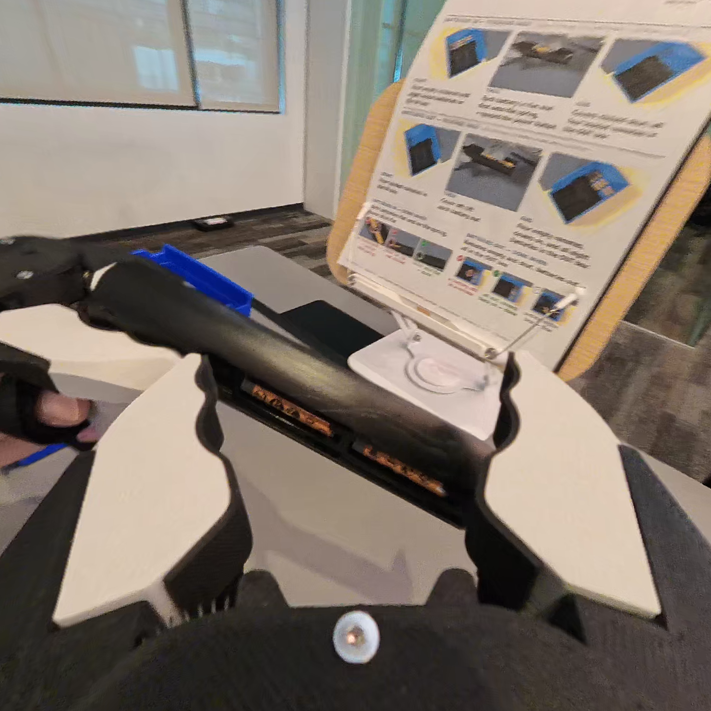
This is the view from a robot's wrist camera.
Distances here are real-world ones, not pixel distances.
The distance of the spot at pixel x=585, y=383 from the spot at pixel x=430, y=6 is about 4033 millimeters.
From the viewpoint of this photo, the spot at pixel x=156, y=355 is 148 millimeters away.
Weighing the spot at pixel x=430, y=6 against the spot at pixel x=7, y=507 for camera distance, the nearer is the spot at pixel x=7, y=507.
The image puts the spot at pixel x=585, y=383 at a depth of 1834 millimeters.
Out of the spot at pixel x=282, y=537 and the spot at pixel x=510, y=365, closest to the camera is the spot at pixel x=510, y=365.
The distance separating the spot at pixel x=156, y=355 and the spot at pixel x=510, y=365 is roughly 126 millimeters.
